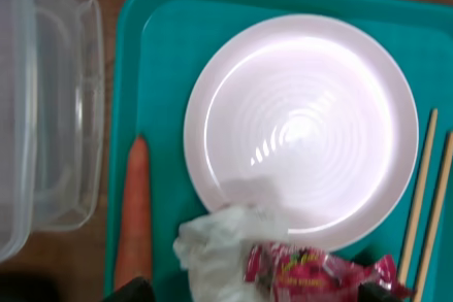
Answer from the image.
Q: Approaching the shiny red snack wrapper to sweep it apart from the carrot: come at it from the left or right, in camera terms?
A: Left
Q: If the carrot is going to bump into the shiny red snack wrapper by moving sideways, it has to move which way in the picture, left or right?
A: Right
